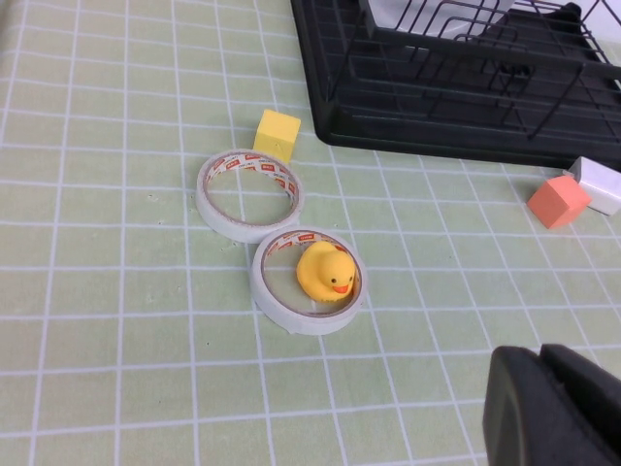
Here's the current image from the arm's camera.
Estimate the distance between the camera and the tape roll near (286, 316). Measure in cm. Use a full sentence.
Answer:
Seen from the camera, the tape roll near (286, 316) lies at a depth of 43.7 cm.
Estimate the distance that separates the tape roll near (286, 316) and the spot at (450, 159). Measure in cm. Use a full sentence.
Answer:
distance from the tape roll near (286, 316) to the spot at (450, 159) is roughly 28.8 cm
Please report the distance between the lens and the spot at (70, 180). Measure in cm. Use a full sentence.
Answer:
Judging by eye, the spot at (70, 180) is 48.1 cm from the camera.
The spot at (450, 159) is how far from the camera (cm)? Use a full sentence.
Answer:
From where the picture was taken, the spot at (450, 159) is about 62.3 cm away.
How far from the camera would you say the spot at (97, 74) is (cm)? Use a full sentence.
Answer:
Seen from the camera, the spot at (97, 74) lies at a depth of 56.7 cm.
